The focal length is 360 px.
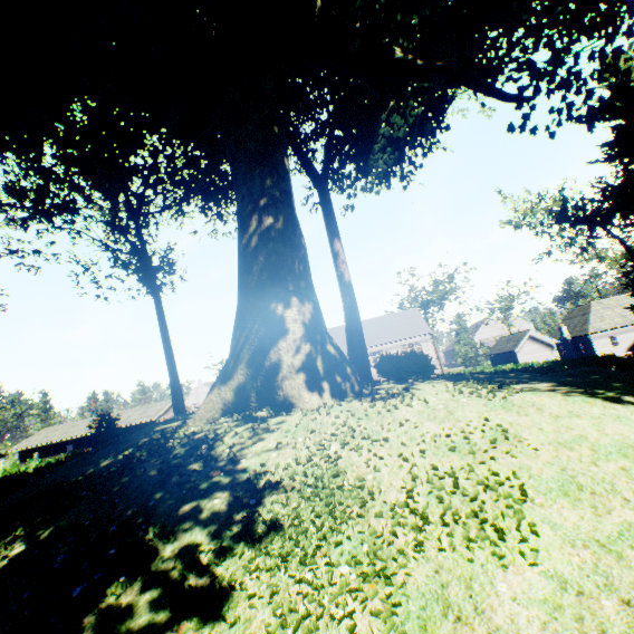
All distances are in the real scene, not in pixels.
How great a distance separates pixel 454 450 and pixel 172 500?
4532mm

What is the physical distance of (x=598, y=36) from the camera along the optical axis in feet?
38.6

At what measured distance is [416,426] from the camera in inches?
251

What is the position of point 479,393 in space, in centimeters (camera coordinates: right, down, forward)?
(333, 156, 741)

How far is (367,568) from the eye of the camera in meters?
3.50

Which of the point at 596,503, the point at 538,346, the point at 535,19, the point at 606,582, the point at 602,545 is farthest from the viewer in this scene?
the point at 538,346

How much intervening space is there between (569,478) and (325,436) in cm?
358

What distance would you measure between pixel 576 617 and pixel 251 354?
751 centimetres

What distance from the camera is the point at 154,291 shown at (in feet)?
71.8

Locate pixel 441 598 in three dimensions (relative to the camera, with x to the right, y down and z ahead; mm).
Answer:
(1071, 2427, 3153)

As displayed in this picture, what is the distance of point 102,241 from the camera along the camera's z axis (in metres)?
20.6

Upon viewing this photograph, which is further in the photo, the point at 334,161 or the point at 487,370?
the point at 487,370

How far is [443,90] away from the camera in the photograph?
13928 millimetres

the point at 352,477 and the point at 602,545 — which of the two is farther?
the point at 352,477

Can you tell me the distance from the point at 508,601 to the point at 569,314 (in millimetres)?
68509

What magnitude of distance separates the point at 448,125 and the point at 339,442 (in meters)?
14.0

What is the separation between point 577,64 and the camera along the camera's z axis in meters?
12.1

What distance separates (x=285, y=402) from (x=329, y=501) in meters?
4.00

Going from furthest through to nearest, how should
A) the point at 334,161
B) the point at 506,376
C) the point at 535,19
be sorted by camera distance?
the point at 334,161 > the point at 535,19 > the point at 506,376

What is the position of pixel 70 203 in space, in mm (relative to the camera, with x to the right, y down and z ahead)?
(-14979, -6911, 21369)

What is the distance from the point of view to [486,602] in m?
3.01

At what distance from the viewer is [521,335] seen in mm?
50959

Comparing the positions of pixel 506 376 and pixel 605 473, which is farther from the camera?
pixel 506 376
